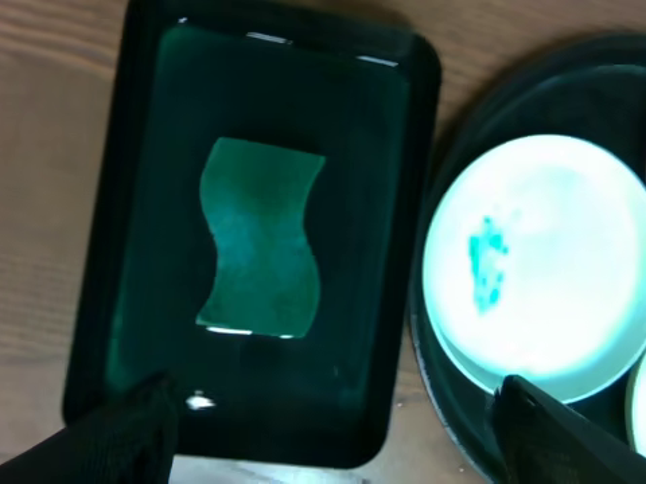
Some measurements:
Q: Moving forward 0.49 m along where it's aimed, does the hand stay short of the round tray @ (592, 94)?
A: No.
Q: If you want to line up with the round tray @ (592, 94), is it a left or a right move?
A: right
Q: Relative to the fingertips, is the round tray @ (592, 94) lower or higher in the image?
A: Higher.
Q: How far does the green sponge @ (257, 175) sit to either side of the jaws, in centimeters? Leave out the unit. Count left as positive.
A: 4.7
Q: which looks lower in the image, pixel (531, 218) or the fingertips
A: The fingertips.
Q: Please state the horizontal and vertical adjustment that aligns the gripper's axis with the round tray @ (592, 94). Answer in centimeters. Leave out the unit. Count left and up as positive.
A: [-19.1, 2.9]
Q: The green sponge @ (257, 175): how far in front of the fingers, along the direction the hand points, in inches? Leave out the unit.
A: 7.2
